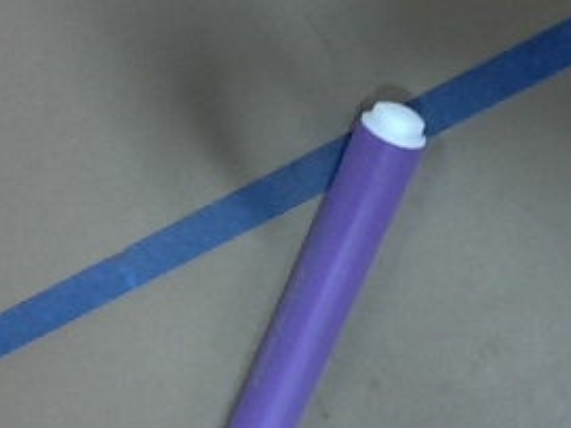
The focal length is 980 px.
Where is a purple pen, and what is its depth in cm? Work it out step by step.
Location: (388, 140)
Edges: (266, 335), (326, 361)
Size in the image = √((326 - 266)² + (361 - 335)²) = 65 px
Real size ≈ 1.5 cm
Depth = focal length × real size / size in the image = 980 × 1.5 / 65 = 22.6 cm
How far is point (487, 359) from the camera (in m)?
0.235
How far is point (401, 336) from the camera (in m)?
0.235
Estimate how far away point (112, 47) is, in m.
0.219
